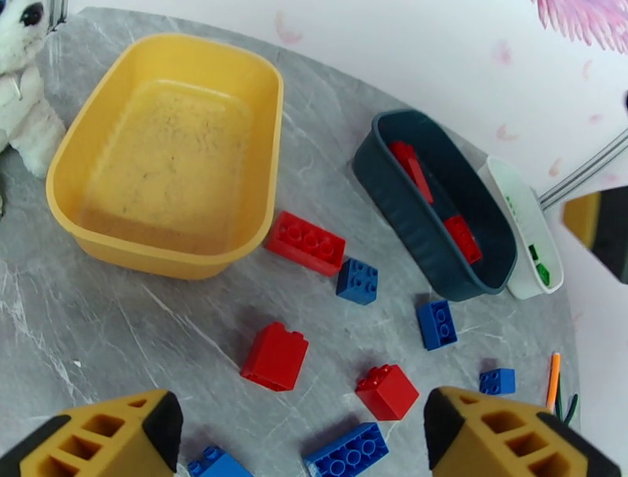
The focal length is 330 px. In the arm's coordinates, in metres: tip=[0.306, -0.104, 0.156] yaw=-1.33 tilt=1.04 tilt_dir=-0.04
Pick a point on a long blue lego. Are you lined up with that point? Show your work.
Long blue lego: at (217, 463)
Spot straight below the gripper: (216, 404)
Offset right in the image: about -0.005 m
Offset up in the image: about -0.041 m
Image right, in the arm's axes = (cos(yaw), sin(yaw)) = (cos(-1.33), sin(-1.33)) = (0.238, -0.971)
Image up, in the arm's axes = (-sin(yaw), cos(yaw)) = (0.971, 0.238)
Move = offset right * image right + offset up * image up = -0.005 * (0.238, -0.971) + (-0.041) * (0.971, 0.238) = (-0.041, -0.005) m
Goal = tip + move = (0.306, -0.104) + (-0.041, -0.005) = (0.265, -0.109) m
Distance to move = sqrt((-0.041)^2 + (-0.005)^2) = 0.041 m
Lined up (within 0.02 m)? 0.041 >= 0.02, so no
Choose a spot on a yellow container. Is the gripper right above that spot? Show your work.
Yellow container: at (162, 183)
Spot straight below the gripper: (216, 404)
Offset right in the image: about -0.069 m
Offset up in the image: about 0.173 m
Image right, in the arm's axes = (cos(yaw), sin(yaw)) = (cos(-1.33), sin(-1.33)) = (0.238, -0.971)
Image up, in the arm's axes = (-sin(yaw), cos(yaw)) = (0.971, 0.238)
Move = offset right * image right + offset up * image up = -0.069 * (0.238, -0.971) + 0.173 * (0.971, 0.238) = (0.152, 0.108) m
Goal = tip + move = (0.306, -0.104) + (0.152, 0.108) = (0.458, 0.004) m
Distance to move = sqrt(0.152^2 + 0.108^2) = 0.186 m
Lined up (within 0.02 m)? 0.186 >= 0.02, so no
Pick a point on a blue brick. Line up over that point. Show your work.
Blue brick: at (435, 315)
Spot straight below the gripper: (216, 404)
Offset right in the image: about 0.207 m
Offset up in the image: about 0.085 m
Image right, in the arm's axes = (cos(yaw), sin(yaw)) = (cos(-1.33), sin(-1.33)) = (0.238, -0.971)
Image up, in the arm's axes = (-sin(yaw), cos(yaw)) = (0.971, 0.238)
Move = offset right * image right + offset up * image up = 0.207 * (0.238, -0.971) + 0.085 * (0.971, 0.238) = (0.132, -0.181) m
Goal = tip + move = (0.306, -0.104) + (0.132, -0.181) = (0.438, -0.285) m
Distance to move = sqrt(0.132^2 + (-0.181)^2) = 0.224 m
Lined up before moving (within 0.02 m)? 0.224 >= 0.02, so no
